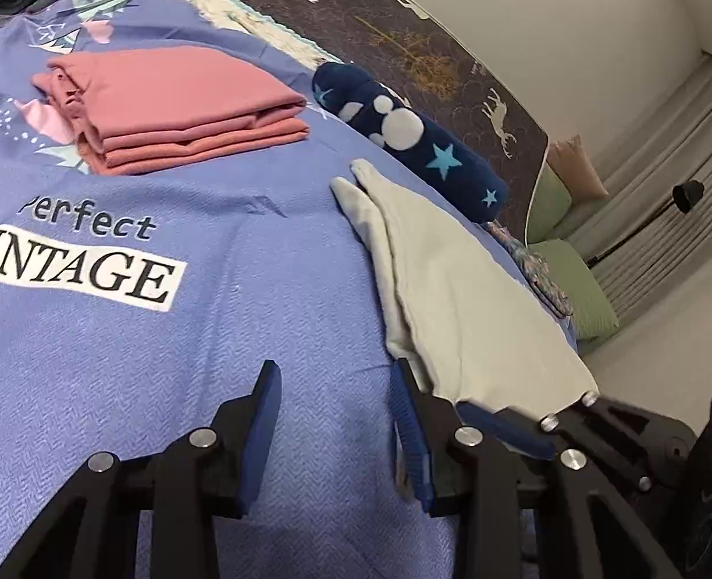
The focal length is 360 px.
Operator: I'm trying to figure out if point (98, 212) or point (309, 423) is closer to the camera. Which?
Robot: point (309, 423)
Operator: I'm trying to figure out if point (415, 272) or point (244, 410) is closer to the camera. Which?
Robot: point (244, 410)
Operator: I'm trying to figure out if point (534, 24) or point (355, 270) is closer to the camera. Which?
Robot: point (355, 270)
